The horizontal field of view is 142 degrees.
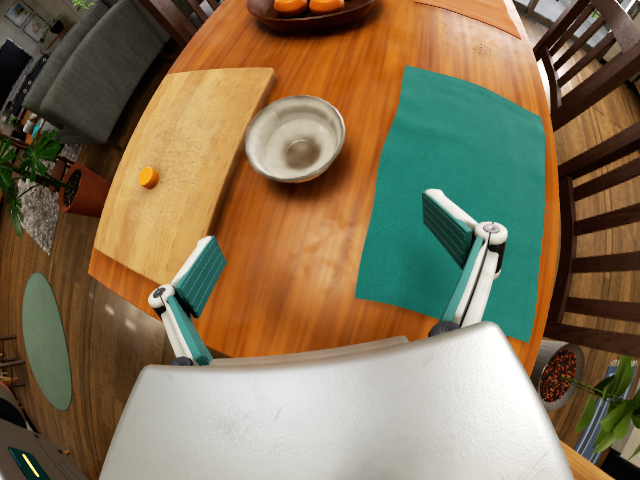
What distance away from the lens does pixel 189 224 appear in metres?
0.309

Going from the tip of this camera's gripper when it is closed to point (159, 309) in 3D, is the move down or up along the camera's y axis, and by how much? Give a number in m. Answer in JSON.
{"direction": "down", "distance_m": 0.045}

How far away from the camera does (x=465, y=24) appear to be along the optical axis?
338 mm

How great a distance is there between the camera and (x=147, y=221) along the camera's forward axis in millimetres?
321

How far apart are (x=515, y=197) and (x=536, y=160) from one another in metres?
0.085

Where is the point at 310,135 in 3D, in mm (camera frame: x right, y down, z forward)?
(-12, -134, 314)

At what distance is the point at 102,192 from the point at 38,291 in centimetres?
144.2

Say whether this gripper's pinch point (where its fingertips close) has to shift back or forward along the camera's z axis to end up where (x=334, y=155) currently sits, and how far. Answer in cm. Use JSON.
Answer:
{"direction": "forward", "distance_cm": 8.3}

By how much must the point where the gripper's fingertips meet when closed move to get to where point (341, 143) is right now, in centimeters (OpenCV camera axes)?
(2.4, -9.3, 8.5)

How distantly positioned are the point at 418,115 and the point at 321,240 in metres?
0.220

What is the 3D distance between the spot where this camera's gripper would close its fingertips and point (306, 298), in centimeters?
14.7

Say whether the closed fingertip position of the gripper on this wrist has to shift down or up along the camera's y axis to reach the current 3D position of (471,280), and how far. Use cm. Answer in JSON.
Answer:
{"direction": "down", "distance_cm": 2.3}

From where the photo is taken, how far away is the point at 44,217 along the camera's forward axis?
137.1 cm

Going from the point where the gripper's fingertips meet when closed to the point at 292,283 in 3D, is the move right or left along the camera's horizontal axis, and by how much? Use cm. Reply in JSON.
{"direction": "left", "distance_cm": 3.1}

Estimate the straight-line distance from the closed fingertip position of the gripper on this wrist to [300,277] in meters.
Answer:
0.141

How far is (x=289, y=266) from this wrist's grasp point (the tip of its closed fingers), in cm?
14.4

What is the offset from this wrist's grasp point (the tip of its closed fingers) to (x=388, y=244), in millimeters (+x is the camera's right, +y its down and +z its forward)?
(81, 13, 120)

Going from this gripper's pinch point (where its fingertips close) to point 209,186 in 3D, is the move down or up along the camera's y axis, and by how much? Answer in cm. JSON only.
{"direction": "up", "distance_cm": 6.2}

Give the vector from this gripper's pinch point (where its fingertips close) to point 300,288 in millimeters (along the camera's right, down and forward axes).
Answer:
(-22, 65, 128)

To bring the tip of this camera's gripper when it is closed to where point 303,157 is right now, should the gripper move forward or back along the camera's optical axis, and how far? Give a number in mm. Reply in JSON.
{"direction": "forward", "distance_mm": 143}
